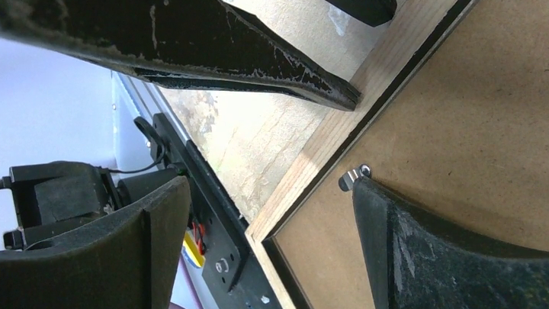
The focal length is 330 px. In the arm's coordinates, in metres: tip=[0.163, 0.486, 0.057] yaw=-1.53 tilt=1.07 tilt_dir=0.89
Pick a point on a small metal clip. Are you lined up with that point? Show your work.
Small metal clip: pixel (362, 171)
Spot straight below the gripper: (319, 170)
Error right in the picture ≈ 0.021 m
Error up in the picture ≈ 0.004 m
Picture right, in the arm's axes = (cos(yaw), sin(yaw)) = (cos(-1.53), sin(-1.53)) = (0.041, -0.999)
Picture up, in the arm's axes = (-sin(yaw), cos(yaw)) = (0.999, 0.041)
Move = error right × picture right + error up × picture up = 0.021 × (0.041, -0.999) + 0.004 × (0.999, 0.041) = (0.005, -0.021) m
New position = tip + move = (0.163, 0.486) + (0.005, -0.021) = (0.168, 0.465) m
Distance to move = √(0.005² + (-0.021)²) = 0.022 m
Lined up (within 0.02 m)? 0.022 ≥ 0.02, so no
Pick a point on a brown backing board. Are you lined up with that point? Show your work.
Brown backing board: pixel (476, 143)
Spot straight below the gripper: (319, 170)
Error right in the picture ≈ 0.067 m
Error up in the picture ≈ 0.027 m
Picture right, in the arm's axes = (cos(yaw), sin(yaw)) = (cos(-1.53), sin(-1.53)) = (0.041, -0.999)
Picture up, in the arm's axes = (-sin(yaw), cos(yaw)) = (0.999, 0.041)
Move = error right × picture right + error up × picture up = 0.067 × (0.041, -0.999) + 0.027 × (0.999, 0.041) = (0.030, -0.066) m
New position = tip + move = (0.163, 0.486) + (0.030, -0.066) = (0.193, 0.420) m
Distance to move = √(0.030² + (-0.066)²) = 0.072 m
Lined up (within 0.02 m)? 0.072 ≥ 0.02, so no
